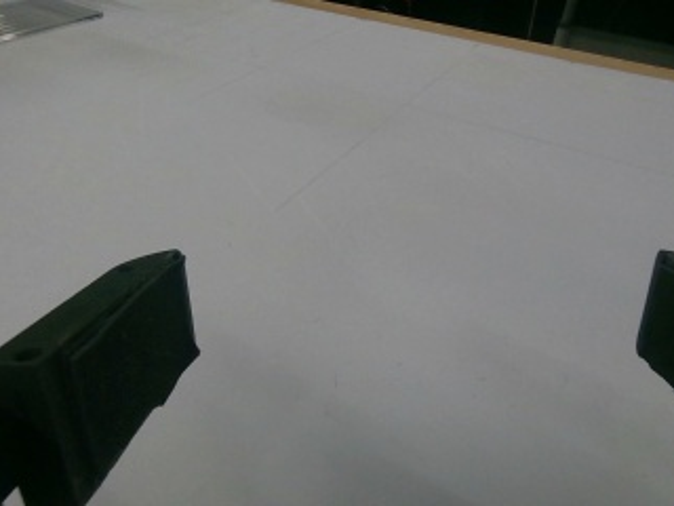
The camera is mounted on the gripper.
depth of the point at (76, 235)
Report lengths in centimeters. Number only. 20.6
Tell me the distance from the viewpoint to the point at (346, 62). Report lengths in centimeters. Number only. 35.5
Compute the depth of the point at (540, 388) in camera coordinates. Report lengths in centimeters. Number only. 14.3
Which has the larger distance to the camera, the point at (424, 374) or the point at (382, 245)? point at (382, 245)
